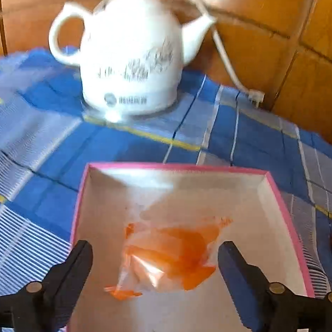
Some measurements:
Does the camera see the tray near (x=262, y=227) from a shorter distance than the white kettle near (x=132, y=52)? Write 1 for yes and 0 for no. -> 1
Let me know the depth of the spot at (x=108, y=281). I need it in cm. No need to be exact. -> approximately 14 centimeters
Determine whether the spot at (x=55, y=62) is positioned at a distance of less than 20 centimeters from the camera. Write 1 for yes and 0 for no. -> 0
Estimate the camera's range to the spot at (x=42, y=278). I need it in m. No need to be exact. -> approximately 0.13 meters
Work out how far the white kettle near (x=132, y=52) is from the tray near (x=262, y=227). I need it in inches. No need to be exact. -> approximately 9 inches
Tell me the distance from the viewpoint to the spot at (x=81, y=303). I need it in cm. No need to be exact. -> approximately 12 centimeters
